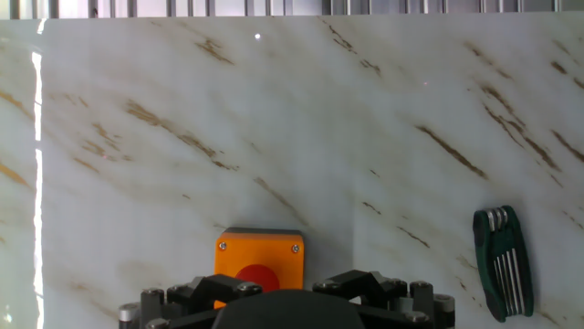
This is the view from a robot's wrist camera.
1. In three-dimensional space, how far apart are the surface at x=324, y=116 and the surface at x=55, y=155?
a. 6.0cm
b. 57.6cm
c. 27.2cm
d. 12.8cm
c
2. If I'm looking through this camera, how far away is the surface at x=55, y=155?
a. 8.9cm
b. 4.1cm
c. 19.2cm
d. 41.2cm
d
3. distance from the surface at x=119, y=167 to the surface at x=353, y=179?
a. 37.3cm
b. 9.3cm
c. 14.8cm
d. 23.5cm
d
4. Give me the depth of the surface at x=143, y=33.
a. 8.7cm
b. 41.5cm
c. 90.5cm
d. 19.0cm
b
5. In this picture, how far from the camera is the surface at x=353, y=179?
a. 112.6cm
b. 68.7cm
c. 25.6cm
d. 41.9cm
d
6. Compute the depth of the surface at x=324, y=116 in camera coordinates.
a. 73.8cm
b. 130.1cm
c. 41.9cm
c
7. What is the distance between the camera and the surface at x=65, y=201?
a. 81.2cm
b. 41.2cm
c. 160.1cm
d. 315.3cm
b
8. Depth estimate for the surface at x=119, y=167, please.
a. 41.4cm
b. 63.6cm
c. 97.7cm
a
